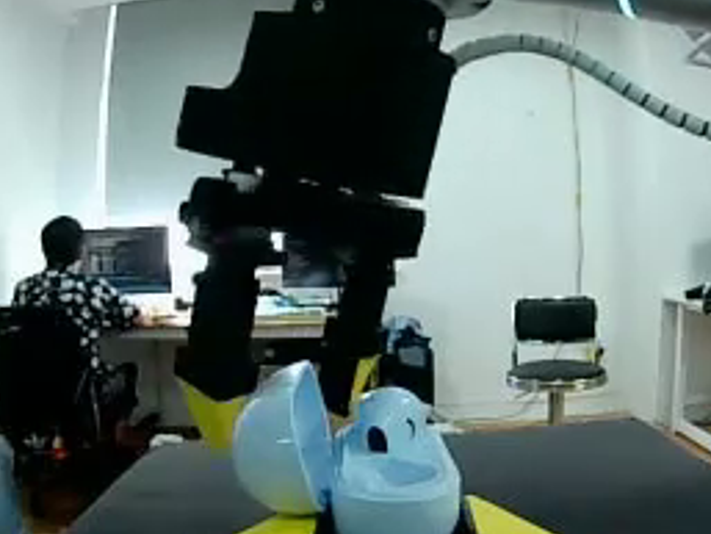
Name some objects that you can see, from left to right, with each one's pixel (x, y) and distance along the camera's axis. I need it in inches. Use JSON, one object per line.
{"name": "computer monitor", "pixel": [134, 258], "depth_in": 104.5}
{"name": "white desk", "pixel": [156, 338], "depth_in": 110.9}
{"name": "black office chair", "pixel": [562, 319], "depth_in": 84.2}

